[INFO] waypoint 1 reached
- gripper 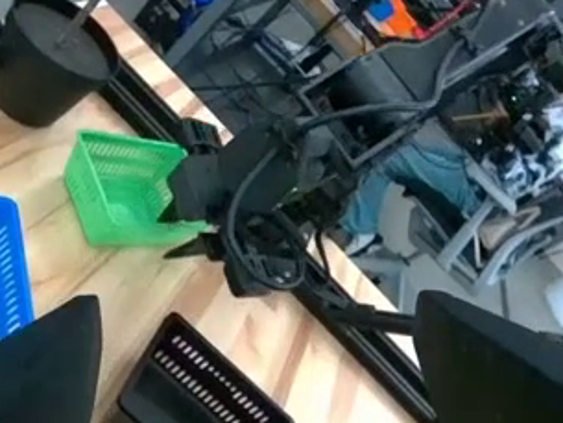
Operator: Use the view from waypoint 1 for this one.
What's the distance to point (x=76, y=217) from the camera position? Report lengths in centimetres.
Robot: roughly 59 centimetres
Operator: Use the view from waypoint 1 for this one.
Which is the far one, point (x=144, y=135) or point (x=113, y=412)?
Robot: point (x=144, y=135)
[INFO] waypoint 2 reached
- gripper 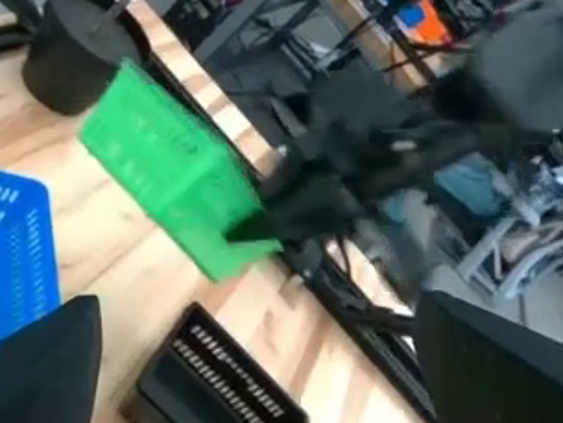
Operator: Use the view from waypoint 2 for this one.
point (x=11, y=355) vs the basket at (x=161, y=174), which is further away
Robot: the basket at (x=161, y=174)
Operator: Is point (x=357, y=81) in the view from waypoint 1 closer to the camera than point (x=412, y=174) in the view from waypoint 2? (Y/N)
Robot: N
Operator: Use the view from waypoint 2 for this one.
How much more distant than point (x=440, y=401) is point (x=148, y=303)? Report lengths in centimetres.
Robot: roughly 47 centimetres
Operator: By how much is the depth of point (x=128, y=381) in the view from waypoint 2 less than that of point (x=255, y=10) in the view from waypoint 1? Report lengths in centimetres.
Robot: 278 centimetres
